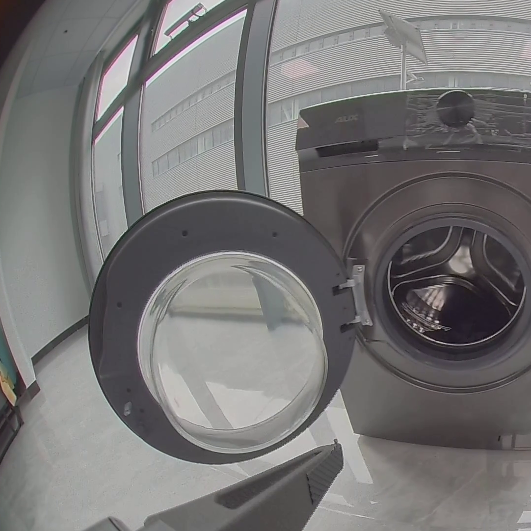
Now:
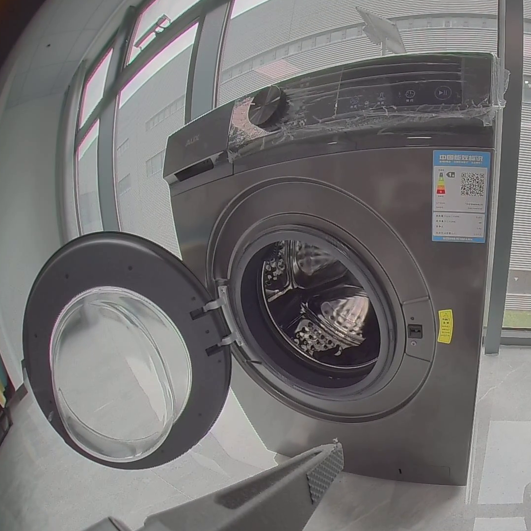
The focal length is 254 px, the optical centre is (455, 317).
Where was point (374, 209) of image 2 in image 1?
out of view
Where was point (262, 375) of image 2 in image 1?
[378, 354]
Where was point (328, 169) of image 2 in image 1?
[509, 173]
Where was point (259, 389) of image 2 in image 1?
[375, 368]
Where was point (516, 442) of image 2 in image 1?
out of view
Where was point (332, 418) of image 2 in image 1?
[449, 390]
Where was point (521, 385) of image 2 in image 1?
out of view
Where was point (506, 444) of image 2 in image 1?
out of view
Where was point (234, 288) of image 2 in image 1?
[377, 267]
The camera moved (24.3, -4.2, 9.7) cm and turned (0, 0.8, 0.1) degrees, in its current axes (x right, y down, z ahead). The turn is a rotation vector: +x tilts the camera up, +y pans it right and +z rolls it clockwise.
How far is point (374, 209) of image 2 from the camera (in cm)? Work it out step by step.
In image 1: out of view, so can't triangulate
Depth ≈ 30.0 cm
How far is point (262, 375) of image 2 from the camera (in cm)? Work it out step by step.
In image 1: (378, 354)
Lens distortion: too large to triangulate
Depth ≈ 46.9 cm
